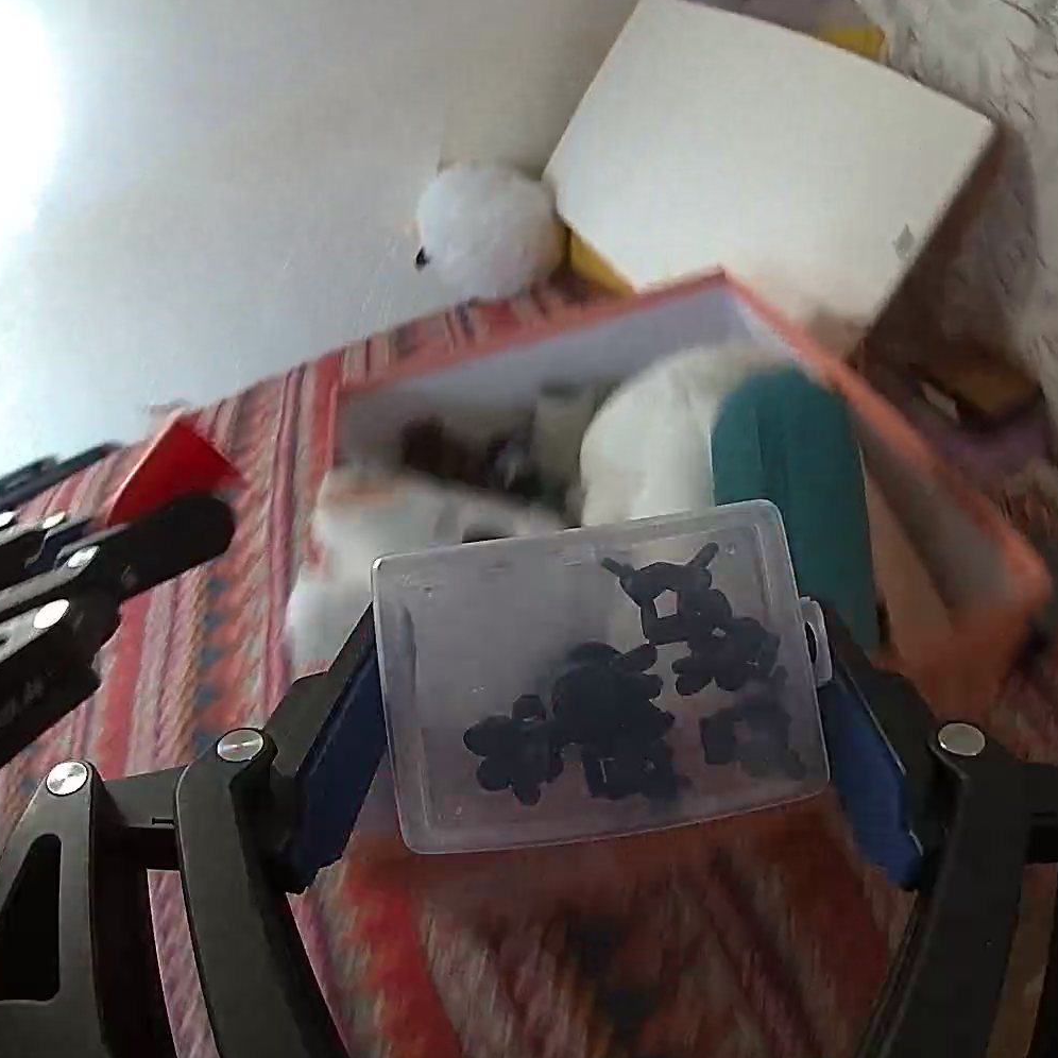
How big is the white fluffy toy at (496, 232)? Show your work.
Physical size: about 18.4 cm
Edge pixels: (417, 232), (562, 232)
Size in pixels = 562 - 417 = 145 px
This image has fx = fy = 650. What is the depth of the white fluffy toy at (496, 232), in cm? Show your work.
Distance = focal length * physical size / size in pixels = 650 * 18.4 / 145 = 82.5 cm
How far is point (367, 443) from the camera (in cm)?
46.9
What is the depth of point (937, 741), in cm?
6.9
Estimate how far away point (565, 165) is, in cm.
78.9
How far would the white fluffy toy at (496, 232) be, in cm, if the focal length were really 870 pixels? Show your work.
Distance = focal length * physical size / size in pixels = 870 * 18.4 / 145 = 110.4 cm
